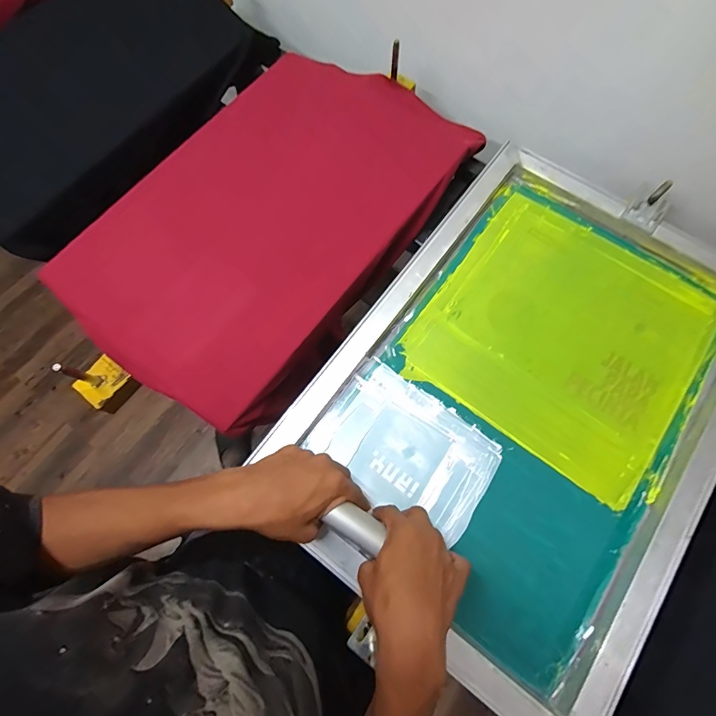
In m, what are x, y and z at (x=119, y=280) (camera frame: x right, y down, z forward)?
(-0.368, -0.120, 0.579)

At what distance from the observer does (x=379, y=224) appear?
641 millimetres

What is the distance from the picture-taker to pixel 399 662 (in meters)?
0.26

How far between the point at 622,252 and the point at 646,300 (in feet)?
0.28

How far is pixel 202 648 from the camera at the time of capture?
25.6 cm

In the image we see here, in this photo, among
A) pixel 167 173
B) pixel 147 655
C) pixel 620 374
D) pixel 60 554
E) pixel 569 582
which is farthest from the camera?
pixel 167 173

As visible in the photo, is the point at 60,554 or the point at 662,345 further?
the point at 662,345

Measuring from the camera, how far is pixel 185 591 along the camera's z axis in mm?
305

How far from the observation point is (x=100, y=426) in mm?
1360

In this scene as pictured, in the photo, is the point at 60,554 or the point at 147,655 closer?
the point at 147,655

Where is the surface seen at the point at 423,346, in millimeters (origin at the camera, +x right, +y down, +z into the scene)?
(94, -17, 531)

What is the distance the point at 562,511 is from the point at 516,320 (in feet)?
0.84

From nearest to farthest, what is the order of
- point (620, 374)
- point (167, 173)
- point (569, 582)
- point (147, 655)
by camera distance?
point (147, 655), point (569, 582), point (620, 374), point (167, 173)

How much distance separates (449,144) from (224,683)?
2.457ft

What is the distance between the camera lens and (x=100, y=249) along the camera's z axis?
1.958 ft

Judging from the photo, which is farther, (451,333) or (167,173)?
(167,173)

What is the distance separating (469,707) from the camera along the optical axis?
111.1 cm

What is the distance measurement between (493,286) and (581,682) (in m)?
0.48

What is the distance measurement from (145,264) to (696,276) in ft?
2.74

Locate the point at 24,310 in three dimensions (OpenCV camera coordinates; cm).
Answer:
(-133.2, -19.0, 149.5)

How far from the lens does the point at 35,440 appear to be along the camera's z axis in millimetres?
1341

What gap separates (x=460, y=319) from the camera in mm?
544

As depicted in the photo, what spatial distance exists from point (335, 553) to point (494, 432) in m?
0.25
